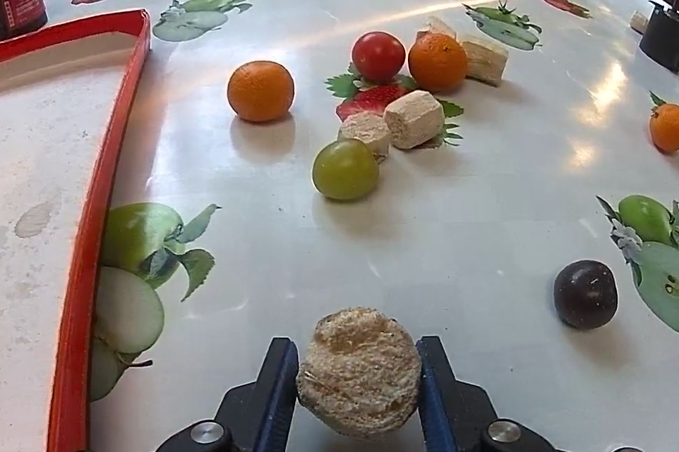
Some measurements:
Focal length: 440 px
Q: For my lab report, what is the width of the green fruit @ (346, 170), in centimetres? Leave out the unit.
A: 2.8
Q: At what distance from the camera does the tomato @ (377, 53) appear, in centimetres? Leave out the unit.
A: 24.0
